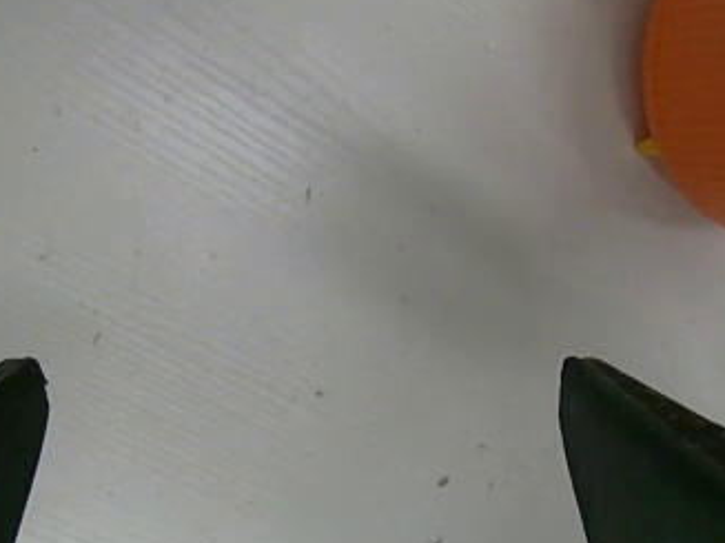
Of the two, pixel 579,437 and pixel 129,107, which is closest to the camera?
pixel 579,437
Checking: how far is pixel 249,63 from my camera right now in inches?
11.5
Can you tell how far pixel 236,140 is from the camera in inches?
11.6
